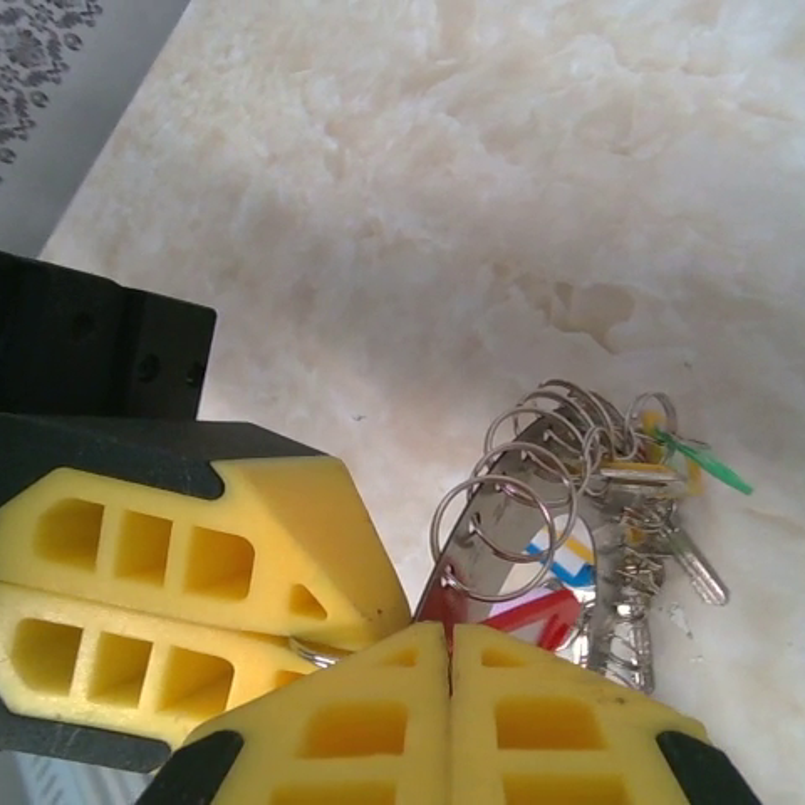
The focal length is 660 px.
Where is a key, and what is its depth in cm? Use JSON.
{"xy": [678, 540], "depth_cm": 23.7}
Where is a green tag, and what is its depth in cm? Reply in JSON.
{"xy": [696, 453], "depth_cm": 24.3}
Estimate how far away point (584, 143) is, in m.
0.309
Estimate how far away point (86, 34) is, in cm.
59.3
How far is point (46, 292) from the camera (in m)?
0.128
